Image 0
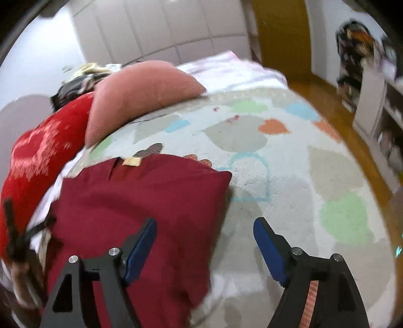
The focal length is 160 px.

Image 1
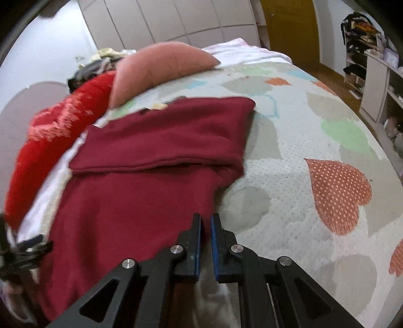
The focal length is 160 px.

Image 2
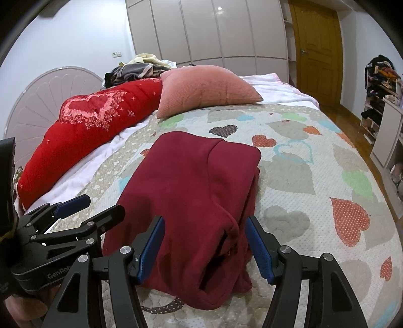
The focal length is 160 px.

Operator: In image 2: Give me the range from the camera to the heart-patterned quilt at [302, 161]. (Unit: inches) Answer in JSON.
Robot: {"answer_in": 10.8}
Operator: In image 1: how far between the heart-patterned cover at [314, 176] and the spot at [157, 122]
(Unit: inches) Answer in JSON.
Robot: {"answer_in": 9.5}
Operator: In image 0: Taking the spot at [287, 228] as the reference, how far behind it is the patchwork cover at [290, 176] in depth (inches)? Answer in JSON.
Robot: {"answer_in": 1.6}
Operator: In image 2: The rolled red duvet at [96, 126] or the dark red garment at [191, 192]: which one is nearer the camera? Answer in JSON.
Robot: {"answer": "dark red garment"}
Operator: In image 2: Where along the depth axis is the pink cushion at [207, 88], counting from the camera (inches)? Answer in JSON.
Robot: {"answer_in": 19.9}
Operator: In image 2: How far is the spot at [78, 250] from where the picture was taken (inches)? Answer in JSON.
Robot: {"answer_in": 2.7}
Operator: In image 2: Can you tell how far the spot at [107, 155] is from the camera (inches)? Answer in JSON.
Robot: {"answer_in": 16.9}
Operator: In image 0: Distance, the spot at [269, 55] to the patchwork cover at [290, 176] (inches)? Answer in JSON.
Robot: {"answer_in": 105.7}
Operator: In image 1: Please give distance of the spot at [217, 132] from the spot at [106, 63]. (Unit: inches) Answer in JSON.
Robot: {"answer_in": 39.9}
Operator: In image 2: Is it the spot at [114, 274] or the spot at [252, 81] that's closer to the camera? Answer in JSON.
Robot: {"answer": "spot at [114, 274]"}
